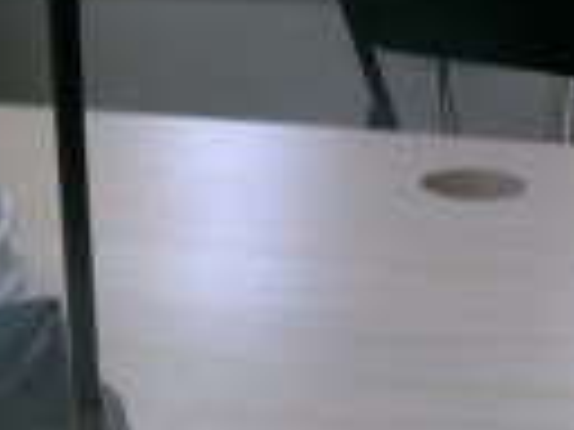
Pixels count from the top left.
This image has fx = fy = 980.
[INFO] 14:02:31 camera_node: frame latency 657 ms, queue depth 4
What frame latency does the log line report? The log line reports a frame latency of 657 ms.
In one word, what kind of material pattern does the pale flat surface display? Woodgrain
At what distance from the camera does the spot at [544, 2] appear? 36.7 inches
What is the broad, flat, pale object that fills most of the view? A table or desk top.
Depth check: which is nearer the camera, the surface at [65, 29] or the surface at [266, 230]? the surface at [65, 29]
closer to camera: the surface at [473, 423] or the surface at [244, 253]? the surface at [473, 423]
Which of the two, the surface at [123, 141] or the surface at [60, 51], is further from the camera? the surface at [123, 141]
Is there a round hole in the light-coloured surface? Yes, there is.
